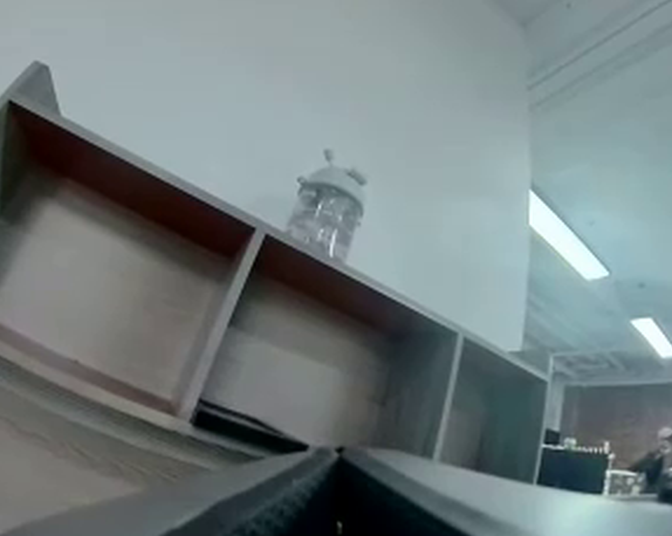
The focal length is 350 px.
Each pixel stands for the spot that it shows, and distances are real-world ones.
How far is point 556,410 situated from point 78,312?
6.217 metres

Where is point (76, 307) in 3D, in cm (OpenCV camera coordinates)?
(-31.6, 4.8, 37.1)

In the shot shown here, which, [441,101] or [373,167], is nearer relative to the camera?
[373,167]

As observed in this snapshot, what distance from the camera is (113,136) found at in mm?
430

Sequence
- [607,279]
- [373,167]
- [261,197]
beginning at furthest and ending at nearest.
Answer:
1. [607,279]
2. [373,167]
3. [261,197]

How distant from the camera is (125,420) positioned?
0.349 m

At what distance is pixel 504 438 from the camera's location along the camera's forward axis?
595mm

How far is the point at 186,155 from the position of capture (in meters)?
0.481

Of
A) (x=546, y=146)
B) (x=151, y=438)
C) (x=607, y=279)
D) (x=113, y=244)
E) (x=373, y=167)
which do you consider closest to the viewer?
(x=151, y=438)

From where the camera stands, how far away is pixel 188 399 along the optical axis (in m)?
0.310

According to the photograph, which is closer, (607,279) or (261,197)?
(261,197)

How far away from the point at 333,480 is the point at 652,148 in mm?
2584

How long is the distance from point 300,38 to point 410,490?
791mm

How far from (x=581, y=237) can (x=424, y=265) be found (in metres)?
1.931

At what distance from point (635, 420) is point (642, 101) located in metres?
4.668

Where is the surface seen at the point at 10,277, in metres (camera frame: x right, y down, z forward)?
(-0.391, 0.011, 0.334)

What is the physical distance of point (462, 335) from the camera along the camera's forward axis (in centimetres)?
48.5

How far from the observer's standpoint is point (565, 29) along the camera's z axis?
1332 mm

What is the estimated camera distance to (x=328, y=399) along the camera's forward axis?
0.497m

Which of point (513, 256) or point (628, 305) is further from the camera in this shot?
point (628, 305)

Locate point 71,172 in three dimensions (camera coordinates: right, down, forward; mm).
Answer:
(-331, -121, 373)

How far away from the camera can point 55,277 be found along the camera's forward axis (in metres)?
0.364

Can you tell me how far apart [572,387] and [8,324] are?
6491 millimetres
